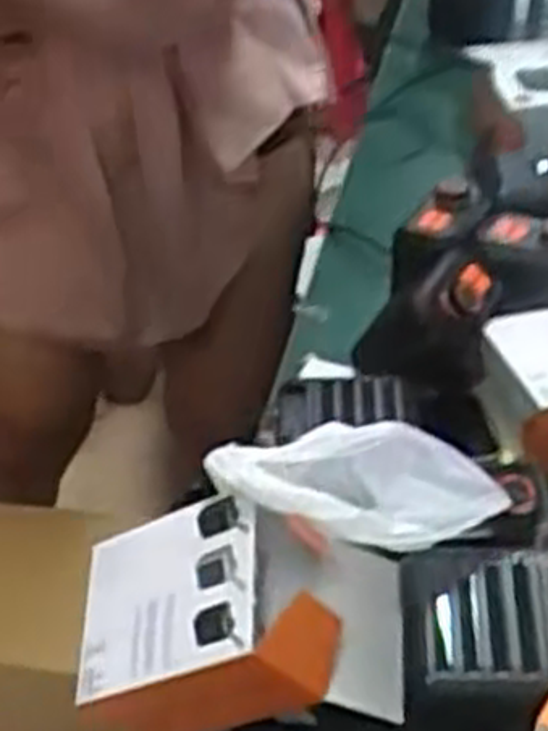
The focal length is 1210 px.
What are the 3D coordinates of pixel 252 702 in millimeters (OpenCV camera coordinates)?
(-10, 167, 591)

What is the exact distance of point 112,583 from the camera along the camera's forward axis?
623 millimetres

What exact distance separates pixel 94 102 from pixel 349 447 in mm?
502

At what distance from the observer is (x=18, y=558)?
81.2 centimetres

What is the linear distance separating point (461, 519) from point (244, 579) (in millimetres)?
119

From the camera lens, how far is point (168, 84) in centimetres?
98.3

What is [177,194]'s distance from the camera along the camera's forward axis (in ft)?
3.607

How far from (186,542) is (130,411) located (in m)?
1.600

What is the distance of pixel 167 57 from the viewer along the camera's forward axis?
95.2cm

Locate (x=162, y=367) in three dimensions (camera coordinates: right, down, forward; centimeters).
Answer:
(-19.8, 0.6, 213.3)

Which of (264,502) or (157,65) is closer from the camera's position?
(264,502)

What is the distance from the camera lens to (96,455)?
89.19 inches

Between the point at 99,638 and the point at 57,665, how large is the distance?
17.1cm

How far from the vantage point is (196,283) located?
1.182 m

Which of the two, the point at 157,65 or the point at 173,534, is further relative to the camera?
the point at 157,65

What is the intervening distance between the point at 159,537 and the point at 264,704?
0.103 m

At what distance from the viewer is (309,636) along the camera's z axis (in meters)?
0.559

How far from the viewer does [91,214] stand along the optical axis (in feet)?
3.783

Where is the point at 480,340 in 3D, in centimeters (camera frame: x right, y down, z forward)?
(14.5, -1.6, 88.9)

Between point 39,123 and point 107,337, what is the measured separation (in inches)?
9.92
